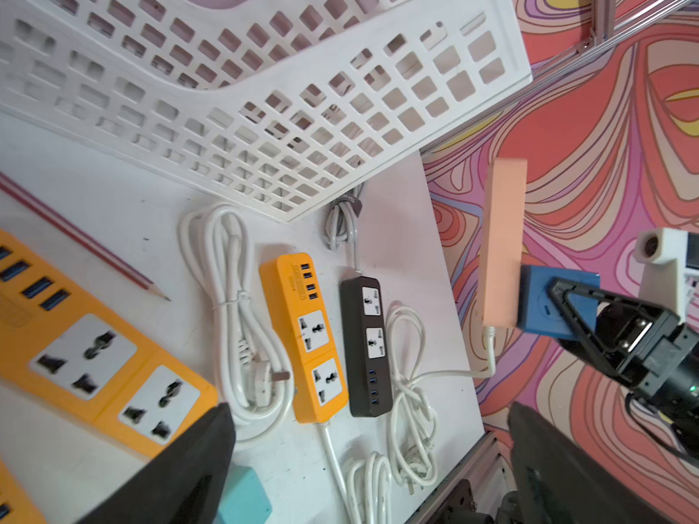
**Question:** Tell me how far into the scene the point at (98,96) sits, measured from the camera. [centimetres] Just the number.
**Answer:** 19.8

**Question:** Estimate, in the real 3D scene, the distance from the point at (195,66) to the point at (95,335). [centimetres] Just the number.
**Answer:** 21.4

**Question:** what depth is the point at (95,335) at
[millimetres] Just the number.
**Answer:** 182

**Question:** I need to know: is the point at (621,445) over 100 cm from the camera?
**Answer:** no

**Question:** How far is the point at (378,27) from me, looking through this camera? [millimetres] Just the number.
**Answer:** 164

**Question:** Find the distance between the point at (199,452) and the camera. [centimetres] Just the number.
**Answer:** 8.6

